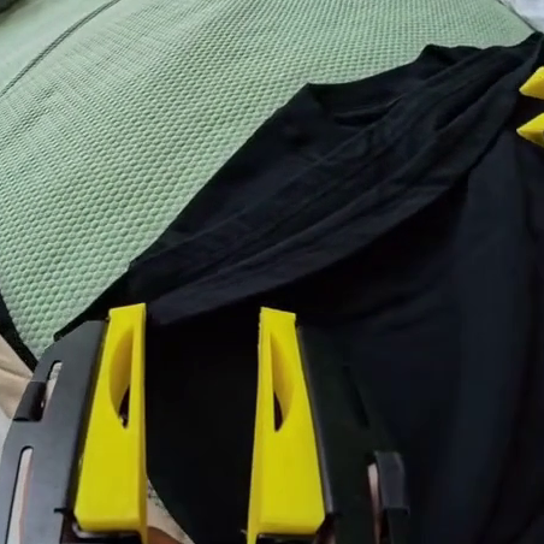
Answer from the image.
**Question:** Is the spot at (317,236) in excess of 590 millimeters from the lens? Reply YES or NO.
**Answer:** NO

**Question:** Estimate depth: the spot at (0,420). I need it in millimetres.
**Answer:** 137 millimeters

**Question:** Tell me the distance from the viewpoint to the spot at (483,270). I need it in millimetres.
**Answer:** 239 millimeters

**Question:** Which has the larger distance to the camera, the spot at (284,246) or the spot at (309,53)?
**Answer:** the spot at (309,53)

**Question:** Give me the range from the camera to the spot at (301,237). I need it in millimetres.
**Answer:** 256 millimeters

